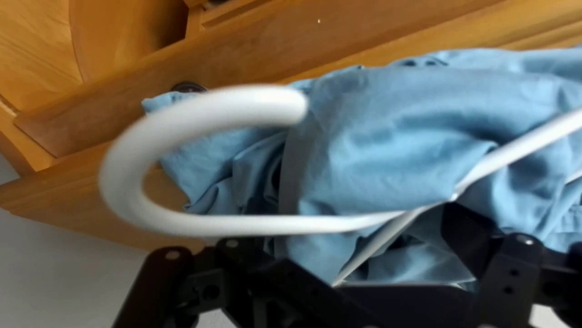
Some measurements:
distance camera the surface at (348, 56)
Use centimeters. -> 19.4
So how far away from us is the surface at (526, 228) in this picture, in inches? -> 5.1
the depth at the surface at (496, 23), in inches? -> 5.9
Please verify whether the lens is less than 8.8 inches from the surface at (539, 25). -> Yep
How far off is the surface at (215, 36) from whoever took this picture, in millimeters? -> 195
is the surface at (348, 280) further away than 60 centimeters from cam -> Nope
